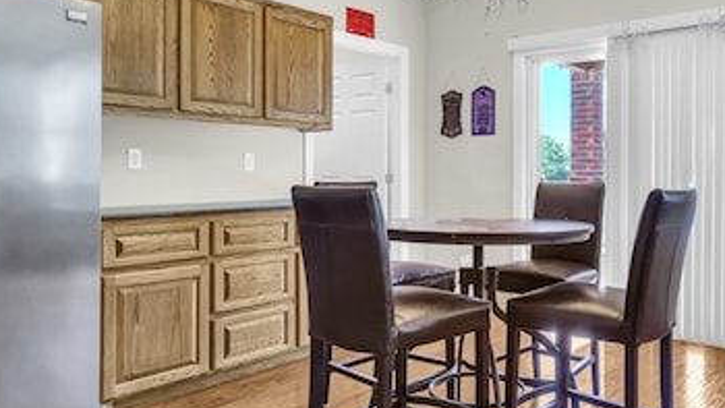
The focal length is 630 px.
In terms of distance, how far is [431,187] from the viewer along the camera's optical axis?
5336 mm

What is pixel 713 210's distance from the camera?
3.67 meters

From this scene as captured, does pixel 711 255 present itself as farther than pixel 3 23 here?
Yes

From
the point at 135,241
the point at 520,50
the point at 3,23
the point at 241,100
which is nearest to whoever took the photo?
the point at 3,23

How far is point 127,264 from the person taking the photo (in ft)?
9.97

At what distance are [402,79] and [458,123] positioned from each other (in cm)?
58

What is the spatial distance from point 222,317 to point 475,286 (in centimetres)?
140

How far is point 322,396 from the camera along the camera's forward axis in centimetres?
211

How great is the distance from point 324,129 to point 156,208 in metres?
1.36

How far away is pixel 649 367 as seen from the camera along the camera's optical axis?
3342 millimetres

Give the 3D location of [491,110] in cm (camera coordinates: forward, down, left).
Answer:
(488, -74, -104)

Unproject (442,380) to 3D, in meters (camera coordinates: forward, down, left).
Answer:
(2.63, 0.73, -0.34)

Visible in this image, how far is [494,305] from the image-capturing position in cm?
254

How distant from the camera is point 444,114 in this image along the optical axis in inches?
205

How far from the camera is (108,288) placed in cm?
297

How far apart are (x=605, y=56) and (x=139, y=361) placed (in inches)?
134

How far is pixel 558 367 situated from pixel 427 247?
2872 millimetres

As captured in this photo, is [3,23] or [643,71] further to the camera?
[643,71]

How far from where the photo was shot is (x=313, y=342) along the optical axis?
216cm

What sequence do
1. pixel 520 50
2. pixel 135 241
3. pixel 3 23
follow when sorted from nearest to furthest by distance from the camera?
pixel 3 23 → pixel 135 241 → pixel 520 50

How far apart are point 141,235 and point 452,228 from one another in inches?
60.6

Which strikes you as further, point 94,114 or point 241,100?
point 241,100

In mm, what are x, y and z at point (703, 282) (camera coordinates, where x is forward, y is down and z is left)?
(3736, 507, -2171)
